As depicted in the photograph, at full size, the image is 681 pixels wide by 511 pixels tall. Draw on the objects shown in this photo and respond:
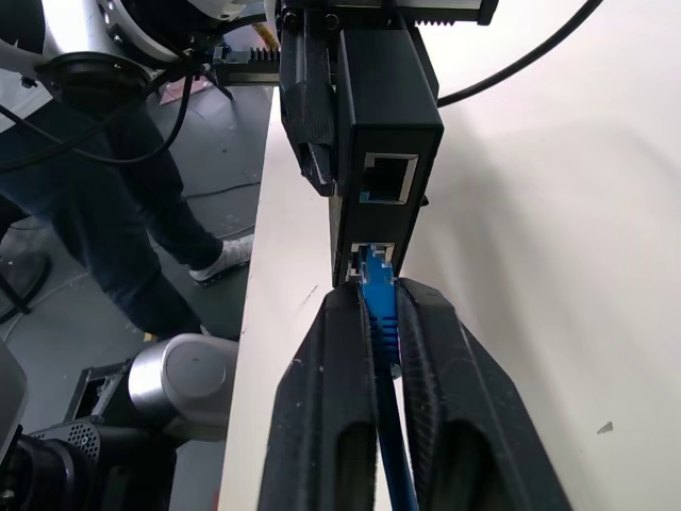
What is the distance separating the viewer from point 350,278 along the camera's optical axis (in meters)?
0.12

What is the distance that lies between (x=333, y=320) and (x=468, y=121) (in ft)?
0.89

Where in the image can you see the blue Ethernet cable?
[379, 305]

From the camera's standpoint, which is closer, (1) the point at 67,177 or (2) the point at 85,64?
(2) the point at 85,64

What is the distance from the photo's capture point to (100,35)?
25.5 cm

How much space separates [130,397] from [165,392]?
3.7 centimetres

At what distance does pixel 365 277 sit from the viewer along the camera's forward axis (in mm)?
101

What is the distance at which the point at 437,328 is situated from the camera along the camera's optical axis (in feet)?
0.24

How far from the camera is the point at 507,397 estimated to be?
6.2 cm

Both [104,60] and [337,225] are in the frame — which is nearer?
[337,225]

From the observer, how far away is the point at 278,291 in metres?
0.27

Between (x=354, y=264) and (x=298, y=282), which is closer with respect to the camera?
(x=354, y=264)

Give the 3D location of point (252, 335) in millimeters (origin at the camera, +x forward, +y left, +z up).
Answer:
(251, 49, -48)

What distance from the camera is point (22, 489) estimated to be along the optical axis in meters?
0.25

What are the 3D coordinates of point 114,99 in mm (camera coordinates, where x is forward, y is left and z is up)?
(282, 149, 105)

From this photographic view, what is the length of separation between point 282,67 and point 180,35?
17.8cm

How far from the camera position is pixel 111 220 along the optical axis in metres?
0.79

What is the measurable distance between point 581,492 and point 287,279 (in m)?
0.18
